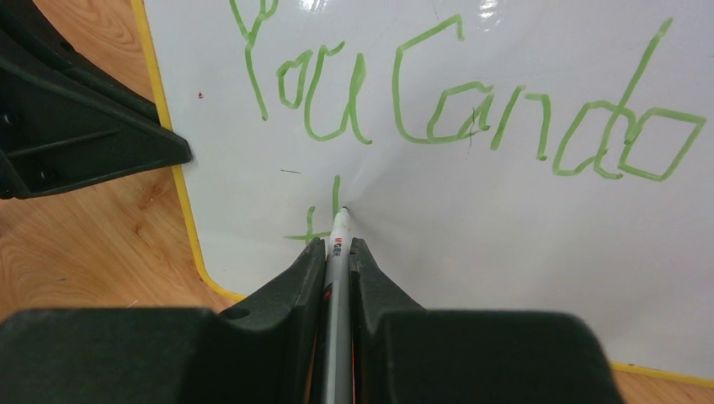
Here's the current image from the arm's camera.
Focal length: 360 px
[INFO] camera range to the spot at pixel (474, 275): 7.9 in
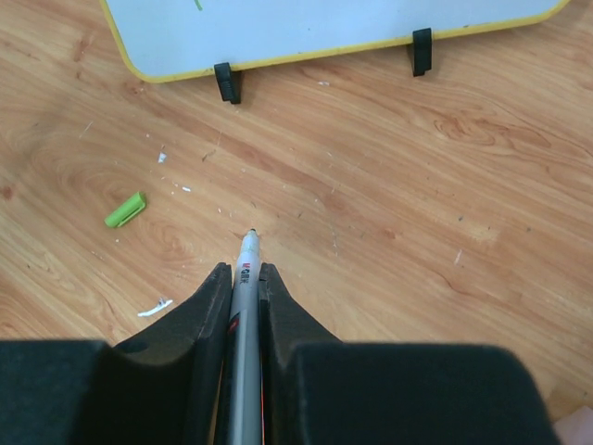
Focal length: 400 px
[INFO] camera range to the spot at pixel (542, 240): 11.7 in
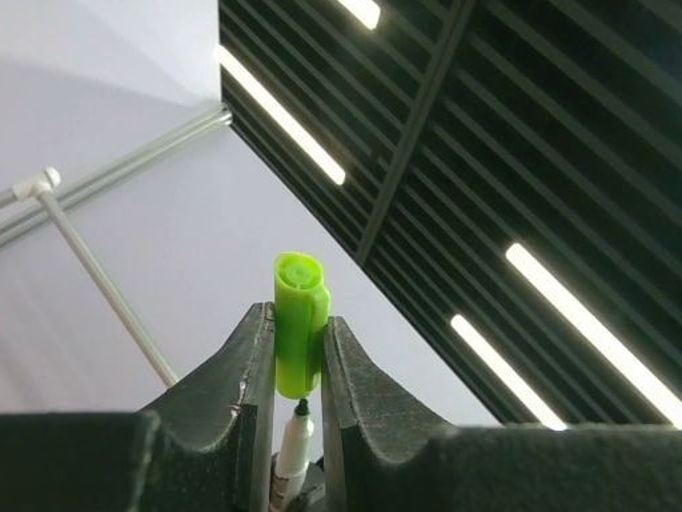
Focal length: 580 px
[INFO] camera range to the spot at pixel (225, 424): 2.9 in
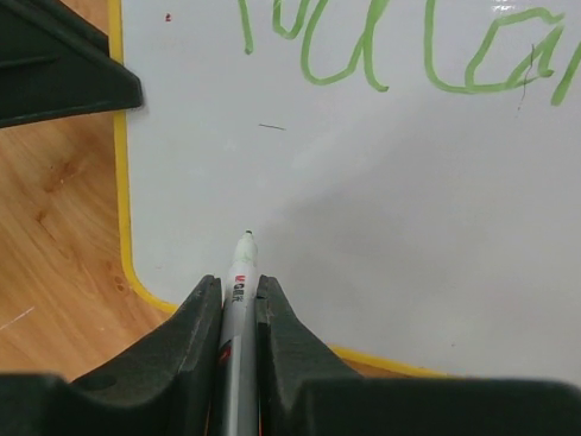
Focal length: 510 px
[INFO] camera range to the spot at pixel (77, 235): 12.1 in
